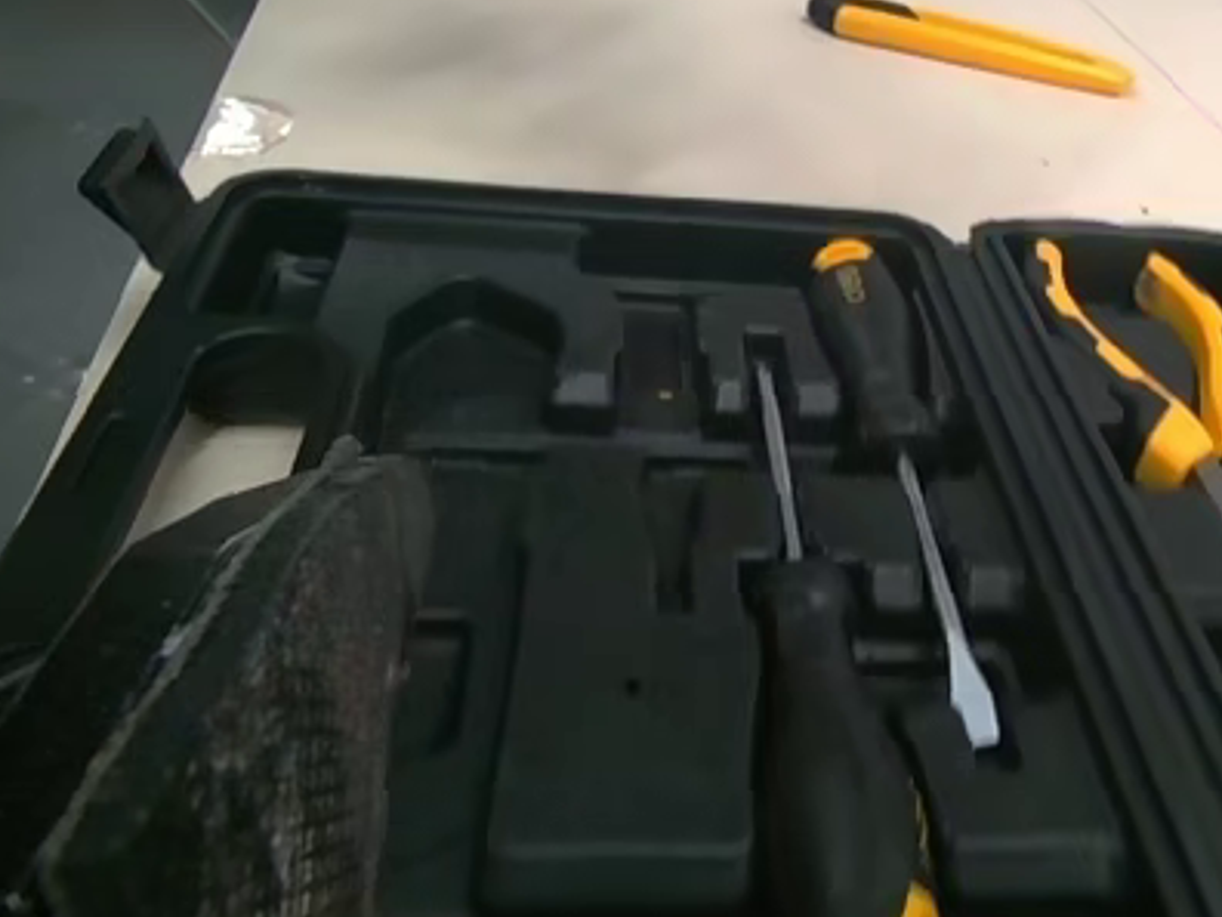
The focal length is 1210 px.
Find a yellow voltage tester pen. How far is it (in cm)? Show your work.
Position in the image: (862, 20)
Edge pixels: (808, 6), (1130, 80)
Size in pixels = √((1130 − 808)² + (80 − 6)²) = 330 px
True size ≈ 14.8 cm
Depth = focal length × true size ÷ size in pixels = 1210 × 14.8 ÷ 330 = 54.3 cm
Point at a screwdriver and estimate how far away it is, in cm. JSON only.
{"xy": [843, 822], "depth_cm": 18.0}
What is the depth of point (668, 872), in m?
0.181
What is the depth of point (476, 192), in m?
0.328
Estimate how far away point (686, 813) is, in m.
0.187
